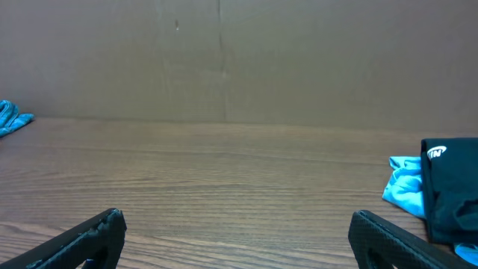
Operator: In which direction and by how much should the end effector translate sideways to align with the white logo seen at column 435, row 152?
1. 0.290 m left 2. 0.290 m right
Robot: 2. 0.290 m right
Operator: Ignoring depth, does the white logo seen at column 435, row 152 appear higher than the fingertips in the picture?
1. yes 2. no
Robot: 1. yes
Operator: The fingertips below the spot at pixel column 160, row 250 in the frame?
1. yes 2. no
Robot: 2. no
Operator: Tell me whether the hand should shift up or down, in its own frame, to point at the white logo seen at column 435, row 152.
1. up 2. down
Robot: 2. down
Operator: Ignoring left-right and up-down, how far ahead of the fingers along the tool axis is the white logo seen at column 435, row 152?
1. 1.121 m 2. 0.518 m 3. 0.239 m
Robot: 3. 0.239 m
